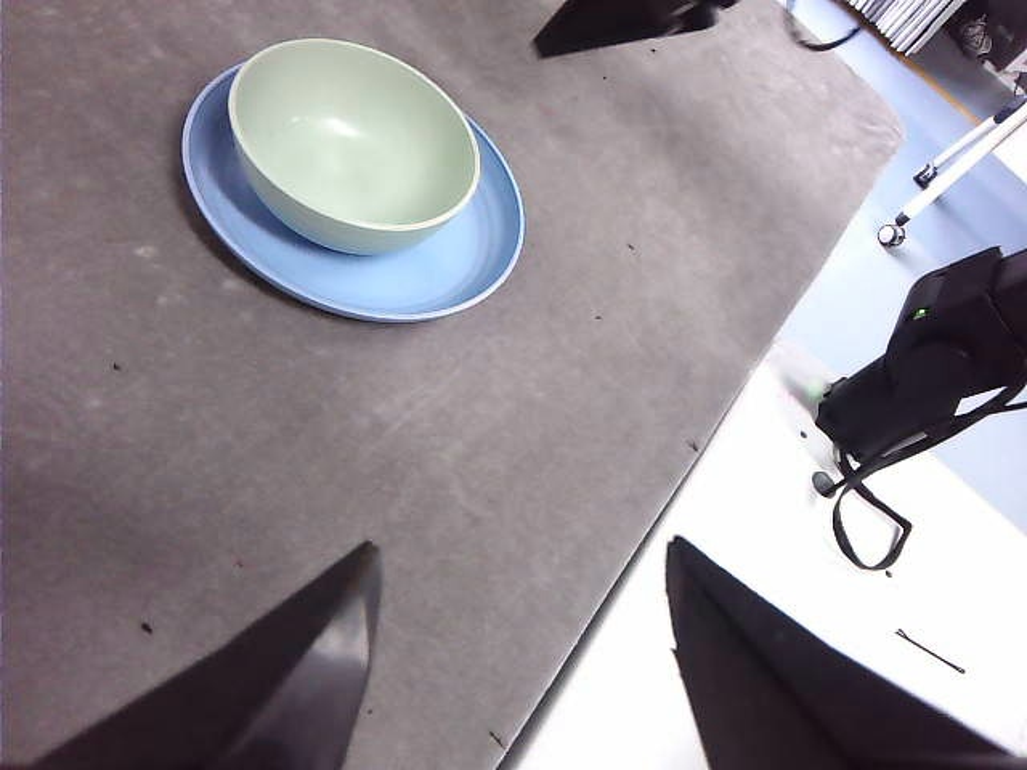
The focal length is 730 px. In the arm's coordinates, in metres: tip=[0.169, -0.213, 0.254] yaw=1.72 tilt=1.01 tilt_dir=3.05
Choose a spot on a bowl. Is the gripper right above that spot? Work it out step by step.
Bowl: at (355, 148)
Where the gripper would land: (326, 763)
Gap right in the picture ≈ -0.040 m (measured in the arm's xy plane; from this camera angle, the point appears right of the landing spot)
Gap up in the picture ≈ 0.347 m
Picture right, in the arm's axes = (cos(yaw), sin(yaw)) = (cos(1.72), sin(1.72)) = (-0.149, 0.989)
Picture up, in the arm's axes = (-sin(yaw), cos(yaw)) = (-0.989, -0.149)
Move = gap right · picture right + gap up · picture up = -0.040 · (-0.149, 0.989) + 0.347 · (-0.989, -0.149) = (-0.337, -0.091) m
New position = tip + move = (0.169, -0.213) + (-0.337, -0.091) = (-0.168, -0.304) m
Distance to move = √((-0.337)² + (-0.091)²) = 0.349 m
Lined up (within 0.02 m)? 0.349 ≥ 0.02, so no
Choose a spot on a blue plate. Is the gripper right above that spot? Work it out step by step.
Blue plate: at (440, 276)
Where the gripper would land: (326, 763)
Gap right in the picture ≈ 0.025 m
Gap up in the picture ≈ 0.268 m
Picture right, in the arm's axes = (cos(yaw), sin(yaw)) = (cos(1.72), sin(1.72)) = (-0.149, 0.989)
Picture up, in the arm's axes = (-sin(yaw), cos(yaw)) = (-0.989, -0.149)
Move = gap right · picture right + gap up · picture up = 0.025 · (-0.149, 0.989) + 0.268 · (-0.989, -0.149) = (-0.269, -0.015) m
New position = tip + move = (0.169, -0.213) + (-0.269, -0.015) = (-0.100, -0.228) m
Distance to move = √((-0.269)² + (-0.015)²) = 0.269 m
Lined up (within 0.02 m)? 0.269 ≥ 0.02, so no
